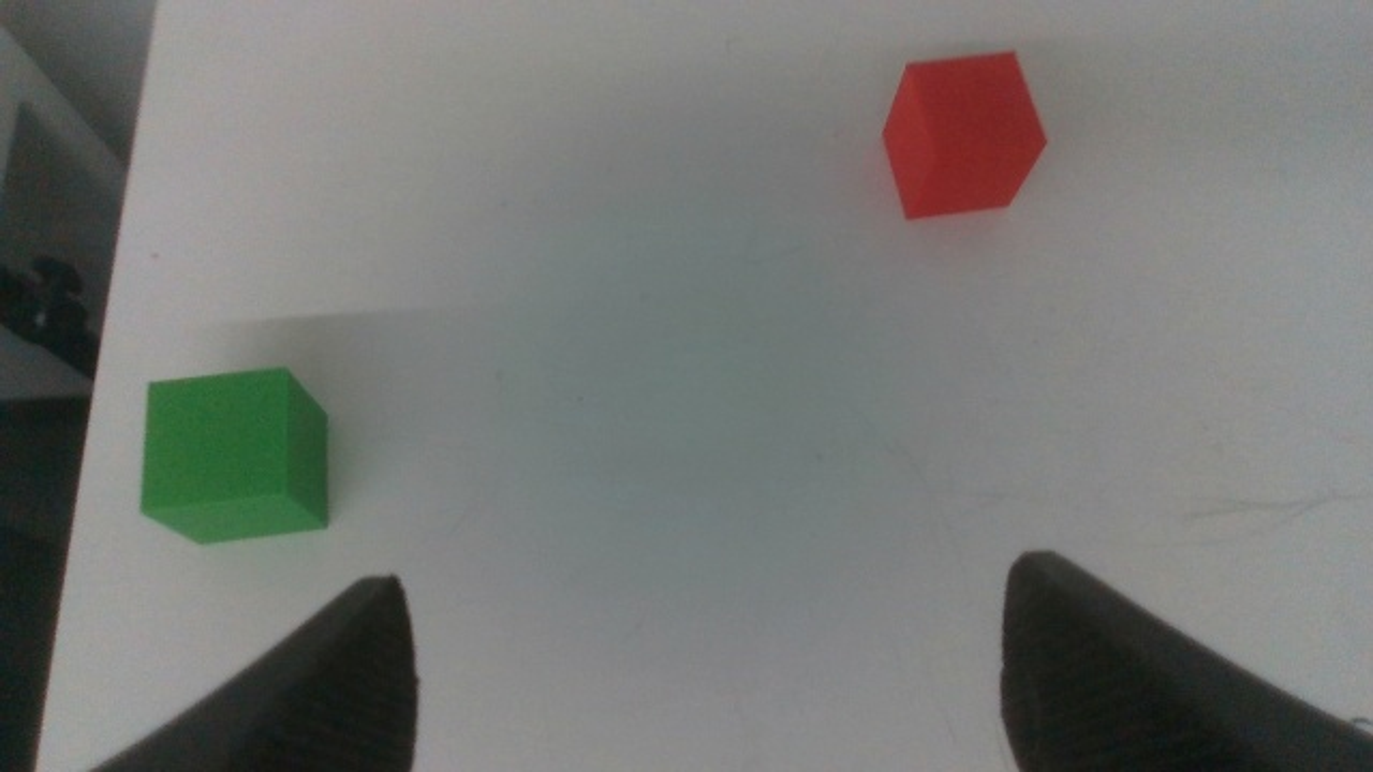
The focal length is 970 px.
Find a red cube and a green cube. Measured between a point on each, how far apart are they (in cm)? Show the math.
Red cube: at (966, 140), depth ≈ 41.4 cm
Green cube: at (237, 474), depth ≈ 34.2 cm
Difference in the image plane ≈ 30.8 cm
Depth difference = 41.4 − 34.2 = 7.2 cm
Total distance = √(difference in the image plane² + depth difference²) = √(30.8² + 7.2²) = 31.6 cm
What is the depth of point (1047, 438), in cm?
41.7
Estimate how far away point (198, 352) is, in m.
0.42
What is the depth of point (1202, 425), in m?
0.42
